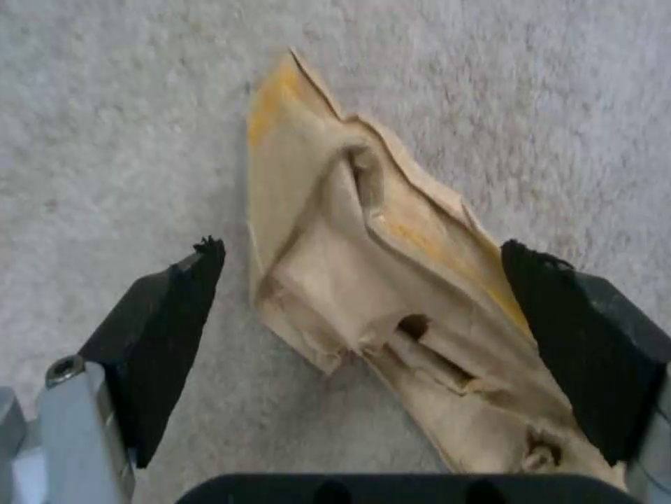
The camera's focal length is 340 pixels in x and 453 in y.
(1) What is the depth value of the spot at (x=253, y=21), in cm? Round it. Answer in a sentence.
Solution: The distance from the camera to the spot at (x=253, y=21) is 16 cm.
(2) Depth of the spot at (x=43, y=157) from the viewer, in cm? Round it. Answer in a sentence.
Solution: From where the picture was taken, the spot at (x=43, y=157) is about 14 cm away.
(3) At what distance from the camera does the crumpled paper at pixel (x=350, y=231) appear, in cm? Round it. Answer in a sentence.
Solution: Measured from the camera, the crumpled paper at pixel (x=350, y=231) is 12 cm away.
